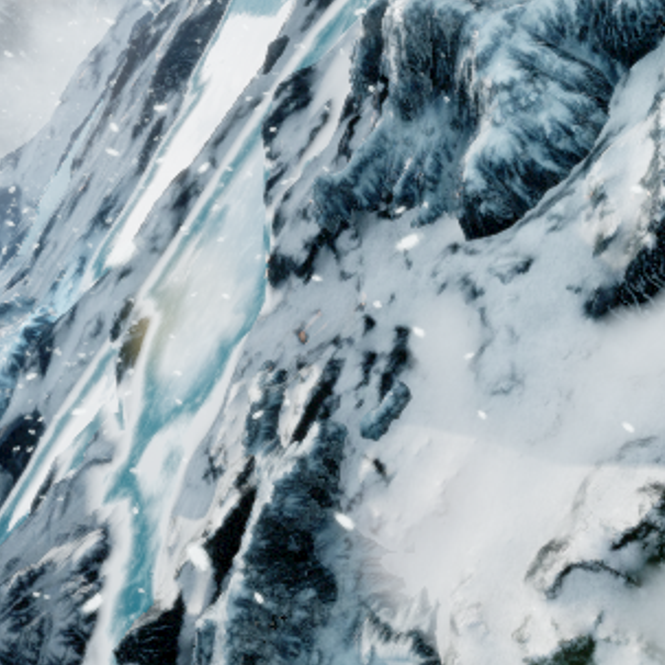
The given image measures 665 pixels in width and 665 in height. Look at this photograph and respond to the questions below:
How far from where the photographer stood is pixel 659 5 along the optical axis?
4.94 metres

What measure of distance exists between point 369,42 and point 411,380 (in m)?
4.32

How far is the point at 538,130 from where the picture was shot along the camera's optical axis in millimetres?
5485

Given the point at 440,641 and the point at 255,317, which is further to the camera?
the point at 255,317

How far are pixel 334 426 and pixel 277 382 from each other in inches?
53.1

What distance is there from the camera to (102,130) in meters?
35.9

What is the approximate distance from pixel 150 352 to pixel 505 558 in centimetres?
899

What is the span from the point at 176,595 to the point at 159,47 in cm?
3237

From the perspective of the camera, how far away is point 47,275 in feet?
88.8

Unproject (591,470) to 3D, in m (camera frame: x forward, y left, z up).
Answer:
(3.89, -1.41, -0.78)

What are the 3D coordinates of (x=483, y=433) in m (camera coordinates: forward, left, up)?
(4.66, -0.98, -0.69)

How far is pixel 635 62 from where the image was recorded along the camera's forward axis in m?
5.22

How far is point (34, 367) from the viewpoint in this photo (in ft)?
54.6

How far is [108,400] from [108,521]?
427 centimetres

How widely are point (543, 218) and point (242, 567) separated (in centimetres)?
337

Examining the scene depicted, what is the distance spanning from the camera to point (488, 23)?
590 cm

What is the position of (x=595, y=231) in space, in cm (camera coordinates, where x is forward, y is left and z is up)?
(464, -165, 61)

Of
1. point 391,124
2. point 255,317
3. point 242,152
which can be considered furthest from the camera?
point 242,152

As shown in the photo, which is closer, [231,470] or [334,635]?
[334,635]

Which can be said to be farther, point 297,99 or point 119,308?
point 119,308

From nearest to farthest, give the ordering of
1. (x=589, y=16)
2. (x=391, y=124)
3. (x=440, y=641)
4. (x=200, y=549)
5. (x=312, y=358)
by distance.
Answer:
(x=440, y=641) → (x=589, y=16) → (x=200, y=549) → (x=312, y=358) → (x=391, y=124)

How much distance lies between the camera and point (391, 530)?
4.81 metres

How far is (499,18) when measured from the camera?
5.85 meters
